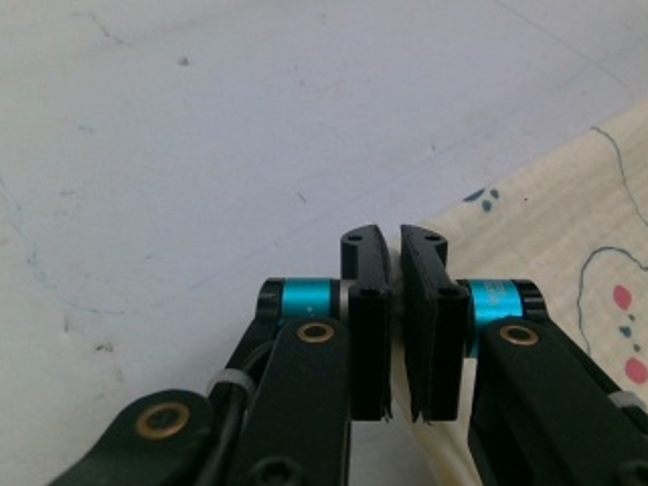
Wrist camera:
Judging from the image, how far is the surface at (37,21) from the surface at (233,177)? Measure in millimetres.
148 mm
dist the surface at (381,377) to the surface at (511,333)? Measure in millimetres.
24 mm
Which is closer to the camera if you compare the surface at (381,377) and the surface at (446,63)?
the surface at (381,377)
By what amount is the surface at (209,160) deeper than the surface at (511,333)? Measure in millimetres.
111 mm
